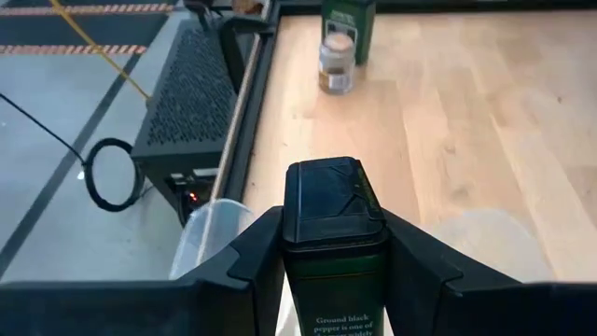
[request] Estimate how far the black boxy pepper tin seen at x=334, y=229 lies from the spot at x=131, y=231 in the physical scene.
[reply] around 1.304 metres
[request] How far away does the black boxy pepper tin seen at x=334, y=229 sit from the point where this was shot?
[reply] around 0.084 metres
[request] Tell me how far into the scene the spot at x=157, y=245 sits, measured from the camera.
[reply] around 1.131 metres
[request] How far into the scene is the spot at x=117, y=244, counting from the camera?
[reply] around 1.150 metres
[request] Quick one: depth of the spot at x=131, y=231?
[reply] around 1.177 metres
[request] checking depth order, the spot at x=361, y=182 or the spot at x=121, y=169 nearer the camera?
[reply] the spot at x=361, y=182
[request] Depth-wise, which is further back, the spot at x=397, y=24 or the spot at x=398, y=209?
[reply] the spot at x=397, y=24
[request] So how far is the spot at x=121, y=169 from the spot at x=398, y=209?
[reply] around 1.379 metres
